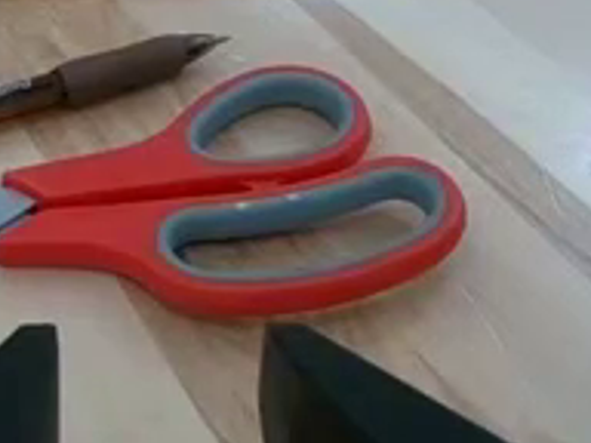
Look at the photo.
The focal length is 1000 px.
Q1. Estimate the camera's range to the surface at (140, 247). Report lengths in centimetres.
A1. 21.7 centimetres

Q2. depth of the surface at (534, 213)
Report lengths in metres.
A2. 0.251 metres

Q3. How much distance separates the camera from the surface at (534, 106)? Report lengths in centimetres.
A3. 27.7 centimetres

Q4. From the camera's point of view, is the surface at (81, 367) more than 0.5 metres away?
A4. nope

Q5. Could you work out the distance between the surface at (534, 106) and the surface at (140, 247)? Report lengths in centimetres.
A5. 11.7 centimetres

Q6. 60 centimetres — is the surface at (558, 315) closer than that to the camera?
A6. yep

